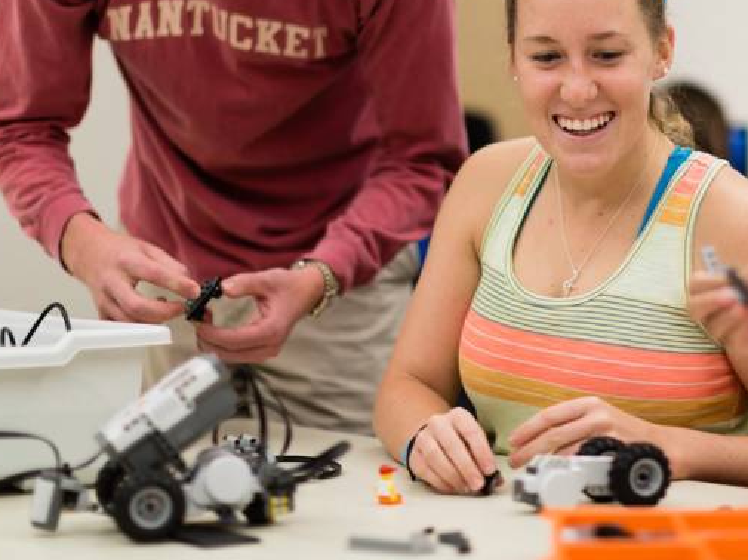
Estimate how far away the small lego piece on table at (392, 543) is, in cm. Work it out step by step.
Edges: (347, 544), (437, 544)
Real size ≈ 7.7 cm
Size in the image = 437 − 347 = 90 px
Focal length ≈ 1300 px
Distance = focal length × real size / size in the image = 1300 × 7.7 / 90 = 111.2 cm
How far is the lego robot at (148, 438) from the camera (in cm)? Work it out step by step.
Edges: (34, 481), (297, 481)
Real size ≈ 24.1 cm
Size in the image = 297 − 34 = 263 px
Distance = focal length × real size / size in the image = 1300 × 24.1 / 263 = 119.1 cm
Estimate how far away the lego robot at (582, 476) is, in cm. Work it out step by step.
Edges: (514, 478), (672, 473)
Real size ≈ 14.9 cm
Size in the image = √((672 − 514)² + (478 − 473)²) = 158 px
Distance = focal length × real size / size in the image = 1300 × 14.9 / 158 = 122.6 cm
